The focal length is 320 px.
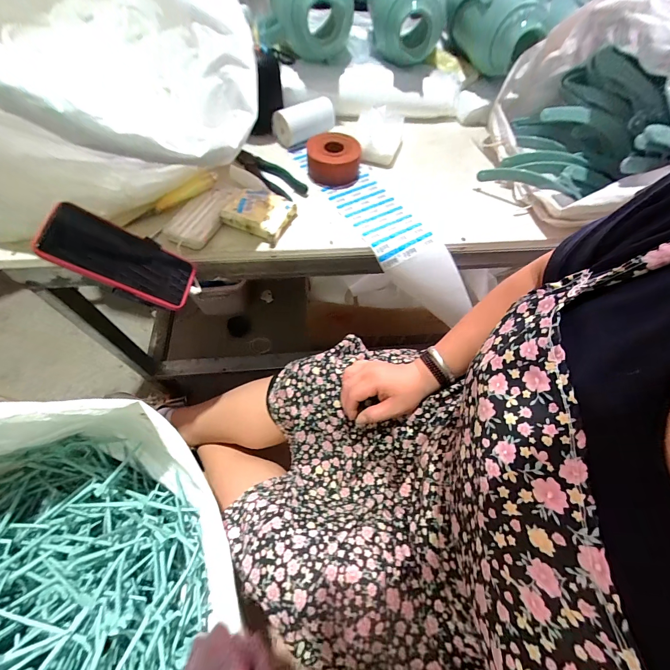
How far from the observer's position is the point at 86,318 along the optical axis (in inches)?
25.39

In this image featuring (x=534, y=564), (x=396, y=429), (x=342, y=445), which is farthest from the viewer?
(x=342, y=445)

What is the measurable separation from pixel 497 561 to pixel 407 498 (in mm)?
250

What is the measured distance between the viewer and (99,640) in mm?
430

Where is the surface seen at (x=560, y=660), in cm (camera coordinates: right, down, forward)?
(11.3, 16.3, 16.1)

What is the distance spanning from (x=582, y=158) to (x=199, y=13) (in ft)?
2.138

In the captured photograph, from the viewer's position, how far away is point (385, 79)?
2.244 ft

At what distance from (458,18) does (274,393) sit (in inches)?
34.74

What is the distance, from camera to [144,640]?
48.8 centimetres

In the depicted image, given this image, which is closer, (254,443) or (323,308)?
(254,443)

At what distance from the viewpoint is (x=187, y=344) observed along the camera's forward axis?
105.6 cm

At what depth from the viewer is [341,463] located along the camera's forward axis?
1.682 ft

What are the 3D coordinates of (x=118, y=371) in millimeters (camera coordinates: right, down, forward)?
(-700, 119, 1039)

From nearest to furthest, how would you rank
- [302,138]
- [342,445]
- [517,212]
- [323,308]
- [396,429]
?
[396,429] → [342,445] → [517,212] → [302,138] → [323,308]

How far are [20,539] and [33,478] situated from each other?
6.10 inches

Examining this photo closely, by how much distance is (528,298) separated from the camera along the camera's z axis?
0.281 m

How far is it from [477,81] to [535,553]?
0.898 metres

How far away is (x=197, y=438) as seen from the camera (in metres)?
0.652

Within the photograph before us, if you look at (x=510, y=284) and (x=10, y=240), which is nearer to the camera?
(x=510, y=284)

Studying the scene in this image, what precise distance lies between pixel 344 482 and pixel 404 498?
0.106 m

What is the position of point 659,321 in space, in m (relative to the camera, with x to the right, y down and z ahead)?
(0.181, -0.007, 0.179)

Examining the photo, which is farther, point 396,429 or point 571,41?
point 571,41

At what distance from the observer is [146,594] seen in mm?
499
